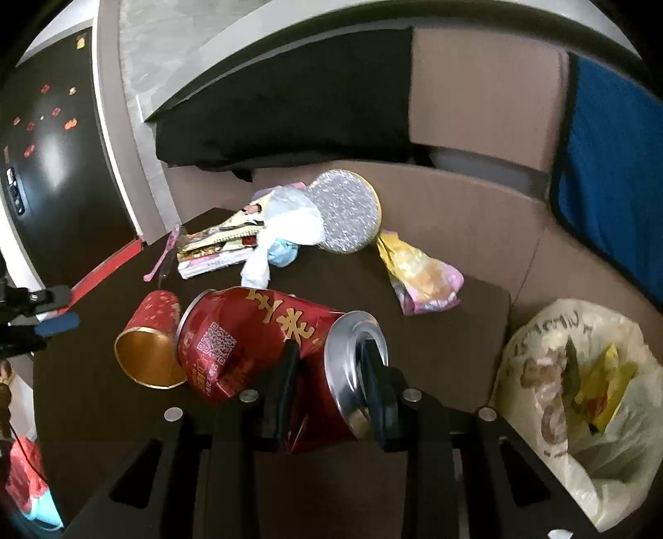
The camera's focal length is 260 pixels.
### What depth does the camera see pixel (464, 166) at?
21.8 cm

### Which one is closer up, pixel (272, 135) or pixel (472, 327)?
Pixel (472, 327)

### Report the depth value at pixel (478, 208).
22.4 cm

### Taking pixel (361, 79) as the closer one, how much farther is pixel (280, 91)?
5.1 cm

